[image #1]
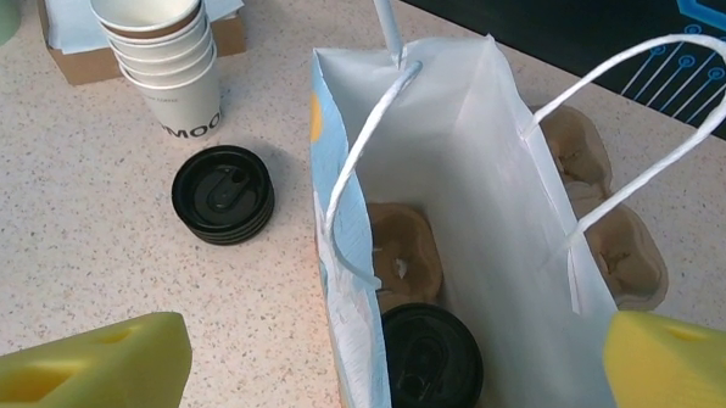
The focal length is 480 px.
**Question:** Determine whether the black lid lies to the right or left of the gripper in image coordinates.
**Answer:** left

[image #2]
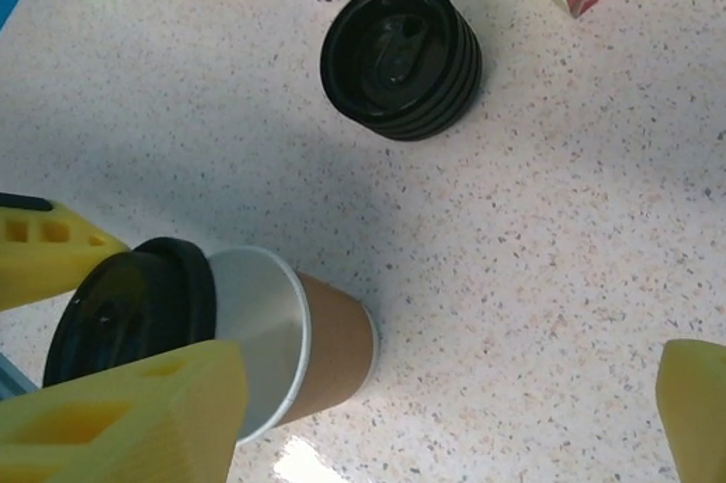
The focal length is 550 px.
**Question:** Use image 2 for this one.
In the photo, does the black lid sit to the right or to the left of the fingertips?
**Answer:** left

